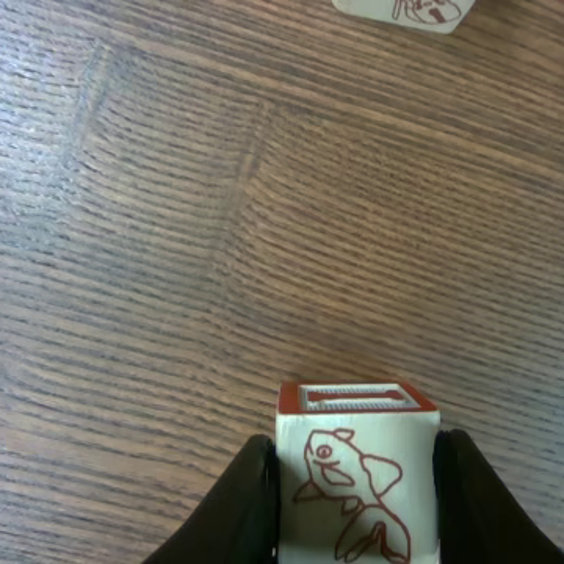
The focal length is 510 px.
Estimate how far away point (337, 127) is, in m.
0.120
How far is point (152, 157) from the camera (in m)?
0.115
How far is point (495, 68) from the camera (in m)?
0.125
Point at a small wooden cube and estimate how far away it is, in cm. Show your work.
Position in the image: (359, 430)
Opposite edges: (281, 473), (431, 473)
Size in the image = 431 - 281 = 150 px
Actual size: about 2.7 cm
Depth = focal length * actual size / size in the image = 510 * 2.7 / 150 = 9.2 cm
